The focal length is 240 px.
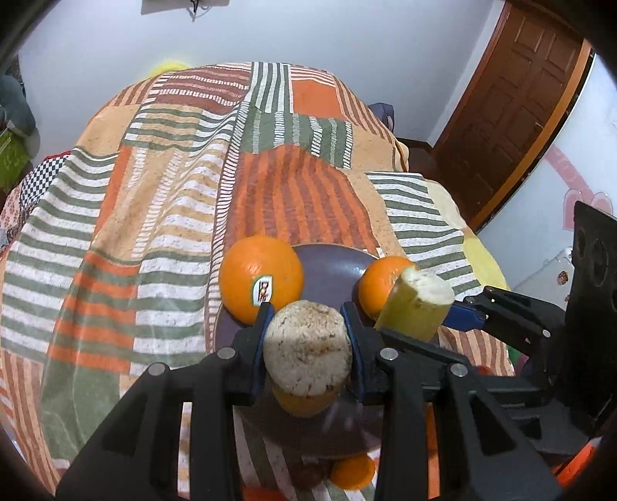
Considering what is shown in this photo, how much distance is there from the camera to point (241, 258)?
153 millimetres

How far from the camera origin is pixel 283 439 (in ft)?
0.396

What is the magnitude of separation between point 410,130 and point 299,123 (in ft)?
5.859

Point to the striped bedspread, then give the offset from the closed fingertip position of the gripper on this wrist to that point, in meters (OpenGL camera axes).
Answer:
(173, 215), offset (-0.136, 0.068, -0.078)

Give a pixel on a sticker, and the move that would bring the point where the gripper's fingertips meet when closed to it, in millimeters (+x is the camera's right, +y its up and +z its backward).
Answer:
[262, 283], offset (-30, 12, -18)

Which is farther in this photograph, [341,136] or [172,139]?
[341,136]

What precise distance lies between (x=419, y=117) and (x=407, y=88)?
368 mm

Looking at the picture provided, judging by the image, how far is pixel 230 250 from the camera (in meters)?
0.162

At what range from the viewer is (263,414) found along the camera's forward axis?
0.133 metres

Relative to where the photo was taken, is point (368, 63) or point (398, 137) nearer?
point (368, 63)

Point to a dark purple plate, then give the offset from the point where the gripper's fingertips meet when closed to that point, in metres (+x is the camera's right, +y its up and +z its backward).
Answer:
[328,265], offset (0.018, 0.018, -0.094)

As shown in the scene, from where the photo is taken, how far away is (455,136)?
159.9 cm

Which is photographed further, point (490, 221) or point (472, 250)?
point (490, 221)

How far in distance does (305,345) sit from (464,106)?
7.281 ft

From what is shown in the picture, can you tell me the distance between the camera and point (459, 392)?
0.170 feet

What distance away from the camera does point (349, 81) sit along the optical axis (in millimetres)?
1170

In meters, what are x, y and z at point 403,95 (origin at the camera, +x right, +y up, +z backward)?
(0.685, 1.116, -1.373)

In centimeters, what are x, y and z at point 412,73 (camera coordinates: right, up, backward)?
(71.3, 121.7, -120.6)

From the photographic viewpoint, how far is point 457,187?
1712 millimetres

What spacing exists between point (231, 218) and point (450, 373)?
220mm

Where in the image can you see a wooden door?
(508, 100)
